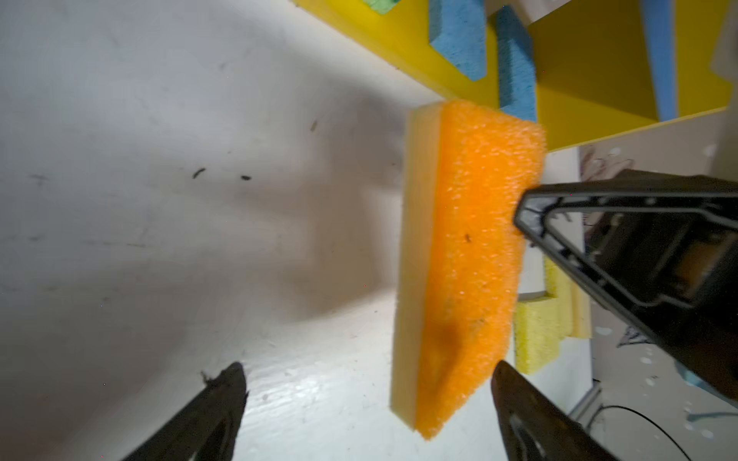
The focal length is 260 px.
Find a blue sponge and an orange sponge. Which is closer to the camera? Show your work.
Blue sponge: pixel (457, 16), depth ≈ 22.5 cm
Orange sponge: pixel (475, 151), depth ≈ 8.9 cm
Compare the depths: 8.9 < 22.5
Answer: orange sponge
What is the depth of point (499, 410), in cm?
9.1
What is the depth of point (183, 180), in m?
0.11
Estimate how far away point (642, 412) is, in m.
0.55
